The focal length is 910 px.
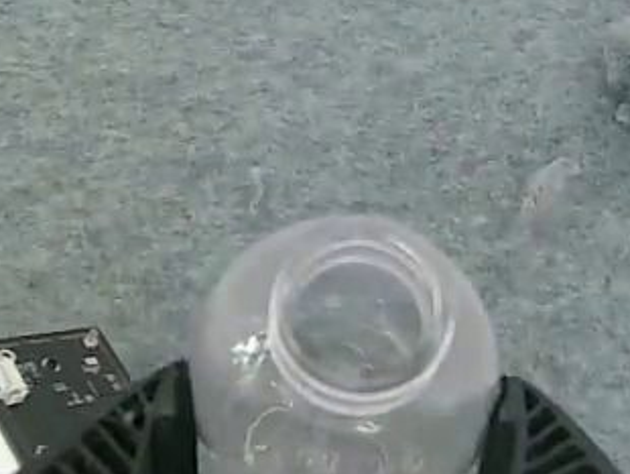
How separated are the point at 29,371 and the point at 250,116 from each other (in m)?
0.251

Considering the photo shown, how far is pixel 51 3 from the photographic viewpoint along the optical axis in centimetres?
48.5

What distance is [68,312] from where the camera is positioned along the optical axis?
14.27 inches

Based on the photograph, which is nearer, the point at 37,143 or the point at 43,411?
the point at 43,411

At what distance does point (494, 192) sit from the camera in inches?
17.41

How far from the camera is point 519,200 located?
0.441 metres

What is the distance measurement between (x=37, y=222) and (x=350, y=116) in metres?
0.164

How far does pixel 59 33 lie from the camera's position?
47.0 cm

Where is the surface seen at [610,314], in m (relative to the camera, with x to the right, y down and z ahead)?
(0.130, 0.034, 0.404)

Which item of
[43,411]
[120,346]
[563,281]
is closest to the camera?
[43,411]

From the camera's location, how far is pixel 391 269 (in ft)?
0.416

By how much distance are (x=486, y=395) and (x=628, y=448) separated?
0.869 ft

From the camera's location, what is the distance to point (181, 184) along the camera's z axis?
0.416 metres

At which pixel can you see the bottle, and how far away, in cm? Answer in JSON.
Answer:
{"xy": [344, 363], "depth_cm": 12.3}

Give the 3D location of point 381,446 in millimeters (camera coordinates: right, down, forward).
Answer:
(9, 28, 122)

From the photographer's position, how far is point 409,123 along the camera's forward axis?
0.465 meters

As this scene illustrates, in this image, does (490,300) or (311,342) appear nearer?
(311,342)

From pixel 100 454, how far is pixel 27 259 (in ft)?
0.927
